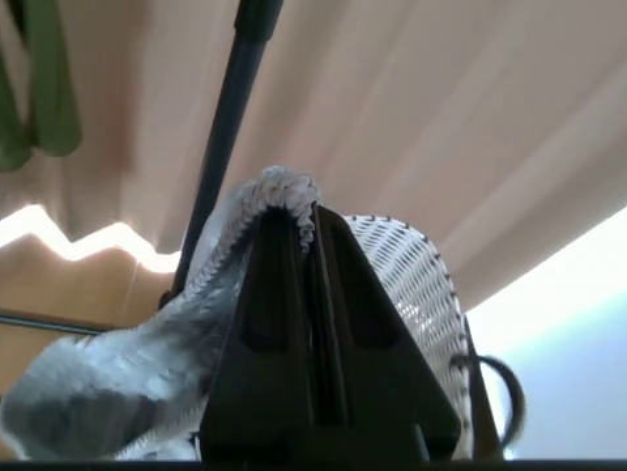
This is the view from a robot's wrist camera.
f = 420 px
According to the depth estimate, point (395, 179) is 0.780 m from the camera.
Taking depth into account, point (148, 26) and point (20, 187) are 0.384 m apart.
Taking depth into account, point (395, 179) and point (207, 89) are 0.372 m apart.
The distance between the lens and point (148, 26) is 0.491 m.
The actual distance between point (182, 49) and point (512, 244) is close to 0.677 m.
